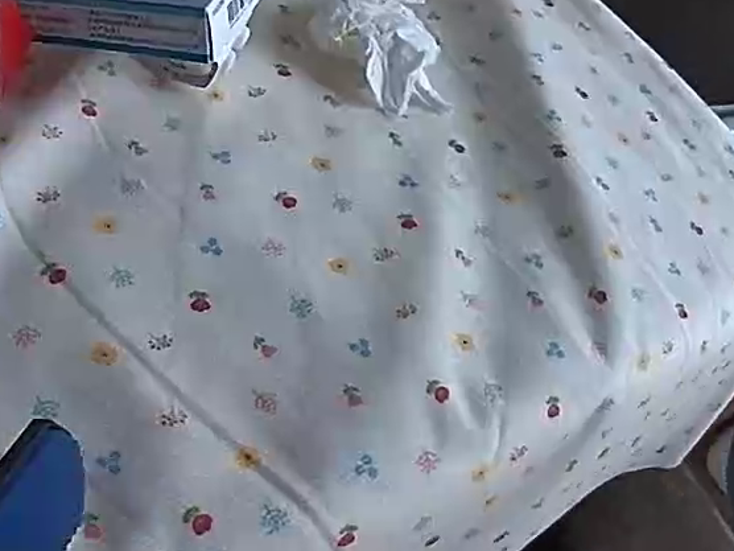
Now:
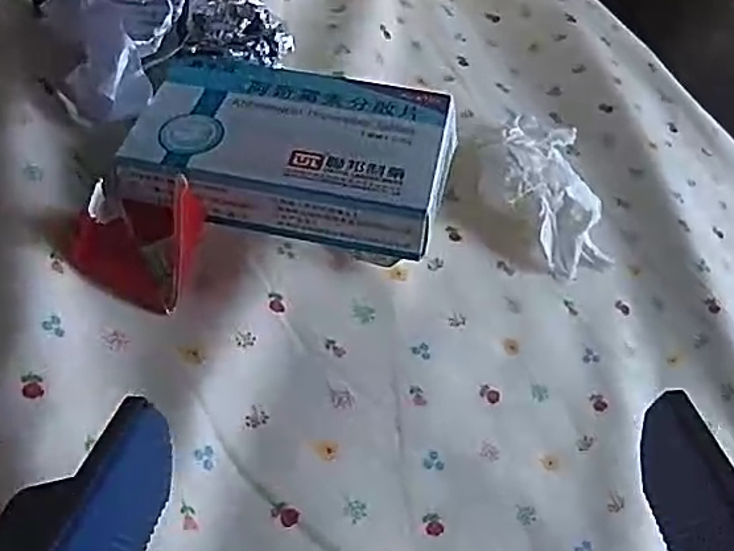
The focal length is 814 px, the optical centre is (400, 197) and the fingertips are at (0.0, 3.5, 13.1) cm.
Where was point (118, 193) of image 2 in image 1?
out of view
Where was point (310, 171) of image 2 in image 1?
out of view
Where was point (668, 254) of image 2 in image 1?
[517, 104]
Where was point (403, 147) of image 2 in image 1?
out of view
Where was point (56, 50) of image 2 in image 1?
out of view
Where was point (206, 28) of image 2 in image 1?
out of view
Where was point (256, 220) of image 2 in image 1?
[74, 34]
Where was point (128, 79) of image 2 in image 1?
out of view
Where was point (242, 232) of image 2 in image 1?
[68, 49]
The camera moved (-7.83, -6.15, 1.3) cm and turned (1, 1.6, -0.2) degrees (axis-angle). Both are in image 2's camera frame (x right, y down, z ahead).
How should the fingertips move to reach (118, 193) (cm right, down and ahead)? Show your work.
Match in image 1: out of view, so can't triangulate
Depth by eye ≈ 24.8 cm
Right of the camera ≈ -9.0 cm
Down from the camera ≈ -0.1 cm
Offset = (right, down, depth) - fingertips = (-9.0, -0.1, 24.8) - (0.0, 3.5, 13.1) = (-9.0, -3.6, 11.7) cm
If I closed now, would that point be between the fingertips? no
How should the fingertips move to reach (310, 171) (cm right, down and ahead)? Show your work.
Match in image 1: out of view, so can't triangulate
Depth by eye ≈ 25.1 cm
Right of the camera = (x - centre x) * depth / focal length = (310 - 400) * 25.1 / 814 = -2.8 cm
Down from the camera = (y - centre y) * depth / focal length = (171 - 197) * 25.1 / 814 = -0.8 cm
Offset = (right, down, depth) - fingertips = (-2.8, -0.8, 25.1) - (0.0, 3.5, 13.1) = (-2.8, -4.3, 12.0) cm
If I closed now, would that point be between the fingertips? no
